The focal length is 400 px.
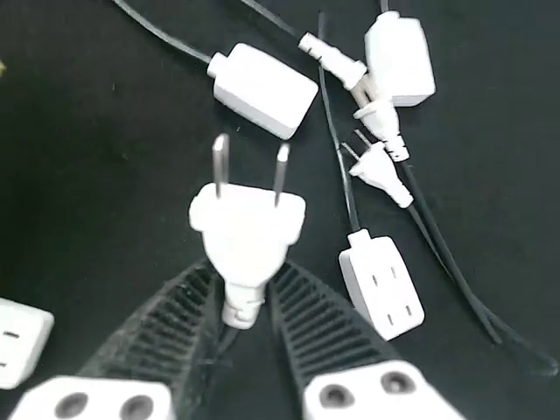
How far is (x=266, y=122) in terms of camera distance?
208mm

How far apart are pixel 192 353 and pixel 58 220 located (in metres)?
0.135

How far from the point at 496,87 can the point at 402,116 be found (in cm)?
7.4

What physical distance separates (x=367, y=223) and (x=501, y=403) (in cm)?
13.4

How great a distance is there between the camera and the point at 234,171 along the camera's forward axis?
21.2 centimetres

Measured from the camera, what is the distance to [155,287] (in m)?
0.194

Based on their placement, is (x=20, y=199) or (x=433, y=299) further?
(x=433, y=299)

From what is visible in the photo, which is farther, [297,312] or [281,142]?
[281,142]

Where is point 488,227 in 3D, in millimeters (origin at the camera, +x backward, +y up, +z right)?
(-247, -14, 132)

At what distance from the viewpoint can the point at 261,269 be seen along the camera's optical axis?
111 millimetres

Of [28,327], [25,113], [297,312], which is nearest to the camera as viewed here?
[297,312]

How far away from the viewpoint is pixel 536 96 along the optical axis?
270 mm

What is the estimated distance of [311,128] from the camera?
0.742 ft

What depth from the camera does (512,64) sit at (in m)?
0.268

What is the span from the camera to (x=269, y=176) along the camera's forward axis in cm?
21.7

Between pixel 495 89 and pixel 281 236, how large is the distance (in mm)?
226

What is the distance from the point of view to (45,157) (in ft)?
0.623

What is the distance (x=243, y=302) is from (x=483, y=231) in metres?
0.189

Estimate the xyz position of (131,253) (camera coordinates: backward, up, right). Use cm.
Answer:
(-19.4, -2.4, -7.0)

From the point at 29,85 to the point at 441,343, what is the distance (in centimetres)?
25.7

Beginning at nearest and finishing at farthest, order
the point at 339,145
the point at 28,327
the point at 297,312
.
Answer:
1. the point at 297,312
2. the point at 28,327
3. the point at 339,145

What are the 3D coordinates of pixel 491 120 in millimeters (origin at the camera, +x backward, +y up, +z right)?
(-258, 55, 139)

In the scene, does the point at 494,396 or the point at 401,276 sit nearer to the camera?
the point at 401,276
